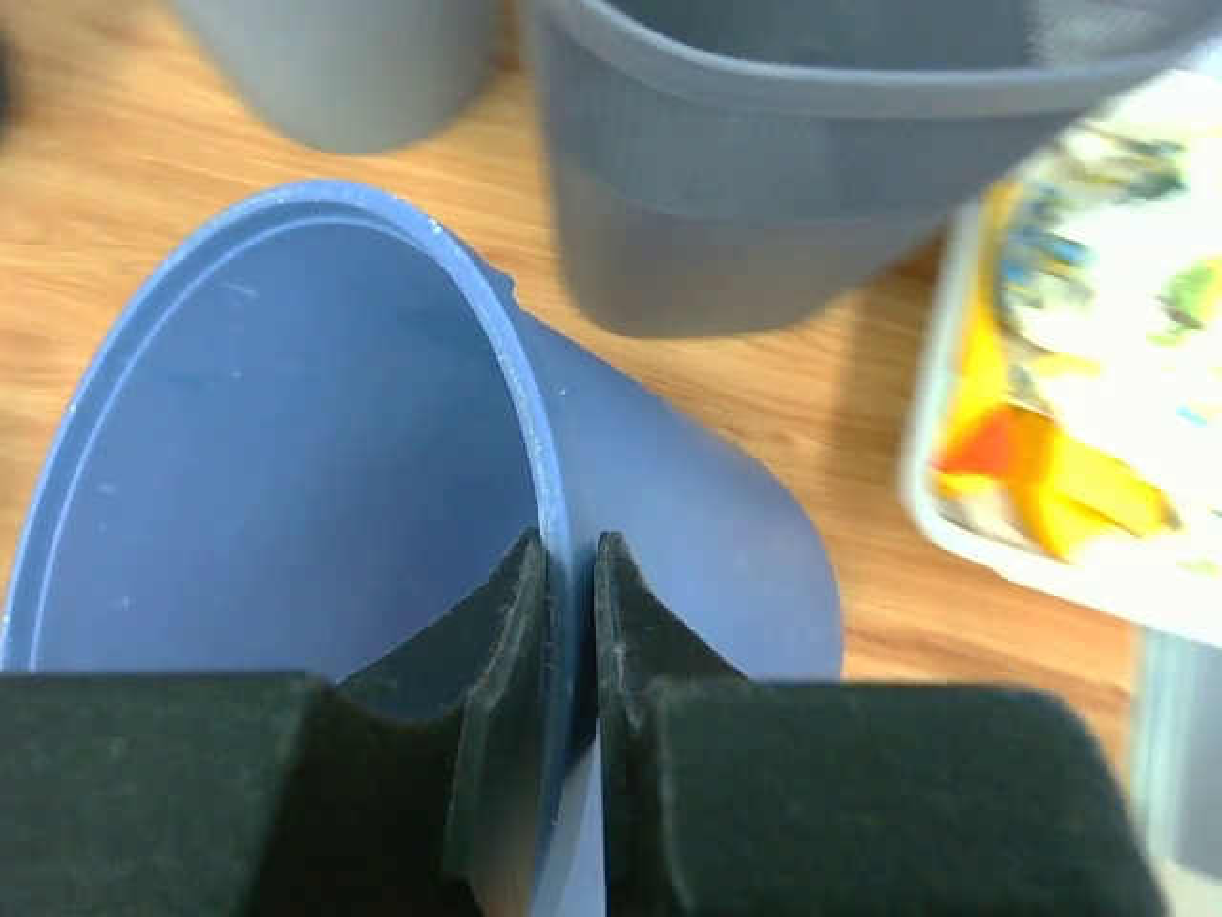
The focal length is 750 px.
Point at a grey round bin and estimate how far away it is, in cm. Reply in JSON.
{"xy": [753, 153], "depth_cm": 24.8}
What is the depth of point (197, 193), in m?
0.492
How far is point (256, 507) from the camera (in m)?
0.249
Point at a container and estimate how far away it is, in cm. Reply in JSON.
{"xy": [354, 75], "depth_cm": 41.9}
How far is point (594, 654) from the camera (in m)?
0.086
